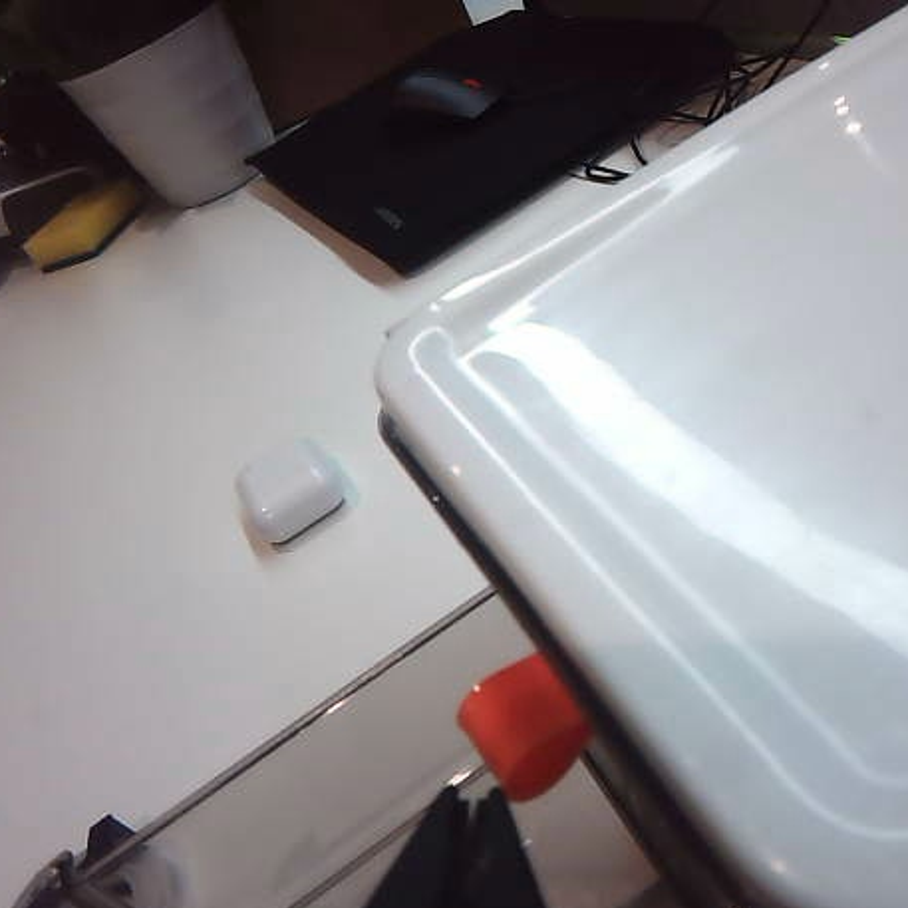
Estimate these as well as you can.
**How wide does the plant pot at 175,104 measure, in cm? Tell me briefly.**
The width across the plant pot at 175,104 works out to 13 cm.

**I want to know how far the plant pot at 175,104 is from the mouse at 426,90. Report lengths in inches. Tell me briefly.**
The plant pot at 175,104 and the mouse at 426,90 are 11 in apart.

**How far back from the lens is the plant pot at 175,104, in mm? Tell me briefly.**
The camera sees the plant pot at 175,104 at a depth of 793 mm.

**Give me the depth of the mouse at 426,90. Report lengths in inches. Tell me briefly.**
From where the picture was taken, the mouse at 426,90 is about 26 in away.

